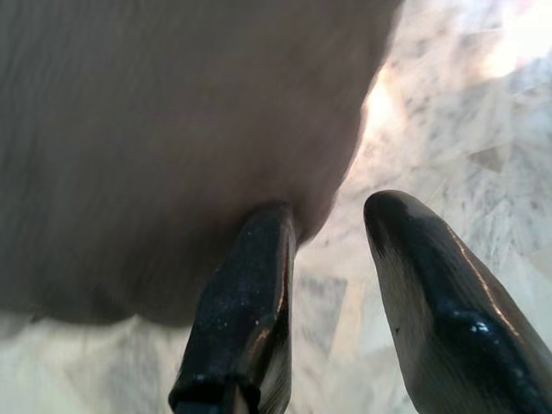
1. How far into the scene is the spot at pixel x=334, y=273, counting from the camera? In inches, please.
29.2
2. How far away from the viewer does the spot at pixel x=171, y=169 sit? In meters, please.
0.085
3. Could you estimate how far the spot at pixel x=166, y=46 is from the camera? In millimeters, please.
84
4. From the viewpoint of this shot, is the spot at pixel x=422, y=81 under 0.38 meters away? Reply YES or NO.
NO
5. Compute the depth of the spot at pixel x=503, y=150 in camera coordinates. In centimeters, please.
89.0
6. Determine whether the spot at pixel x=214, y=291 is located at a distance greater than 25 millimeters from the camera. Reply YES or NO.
YES
